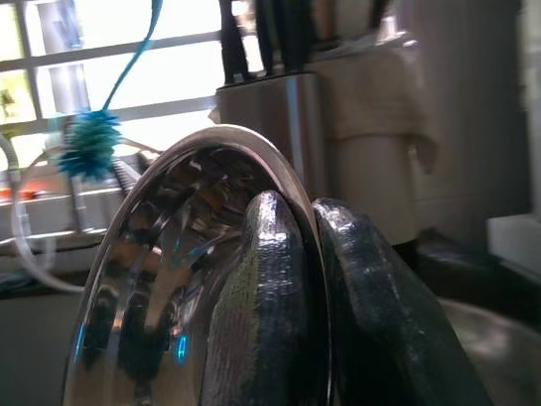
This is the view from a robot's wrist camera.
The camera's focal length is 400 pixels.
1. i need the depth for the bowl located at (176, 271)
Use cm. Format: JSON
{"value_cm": 19.4}
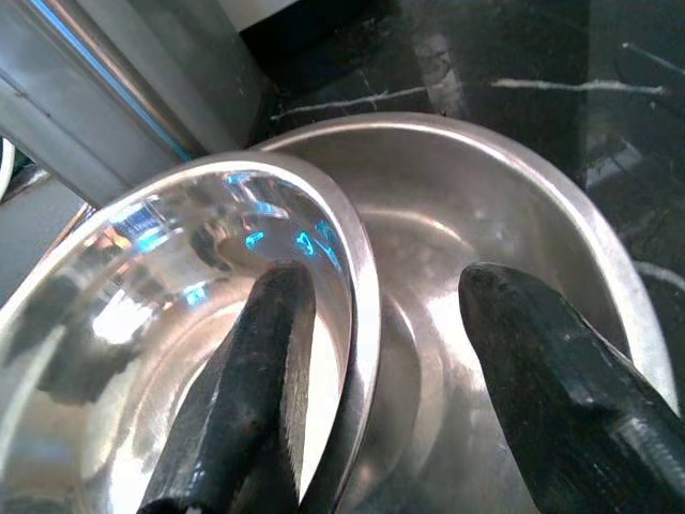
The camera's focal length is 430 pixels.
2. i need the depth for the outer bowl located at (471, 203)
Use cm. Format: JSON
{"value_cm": 13.8}
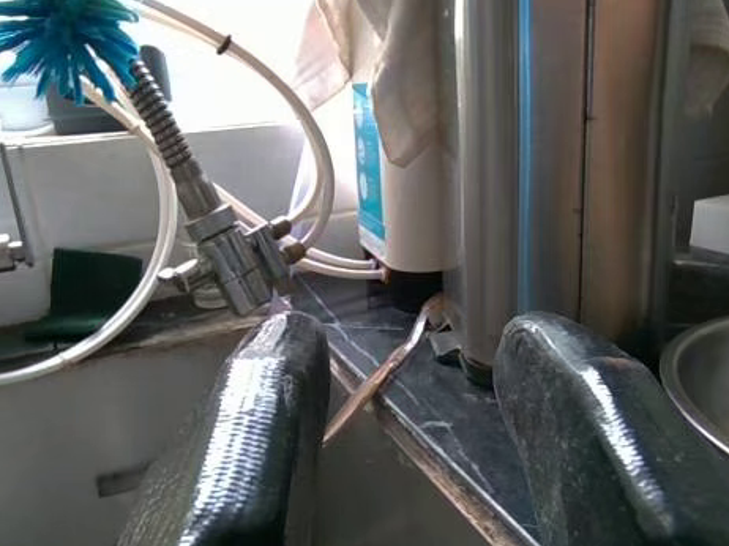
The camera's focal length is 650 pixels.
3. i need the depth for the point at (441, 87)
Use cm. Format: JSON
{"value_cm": 34.1}
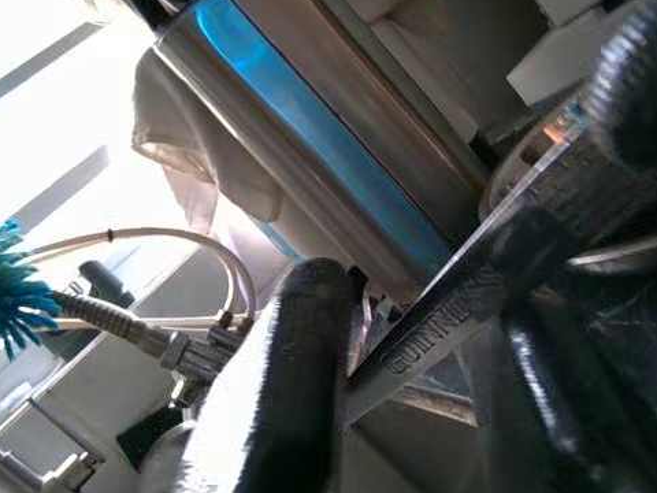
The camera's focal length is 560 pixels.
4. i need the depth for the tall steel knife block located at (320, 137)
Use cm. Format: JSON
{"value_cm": 33.1}
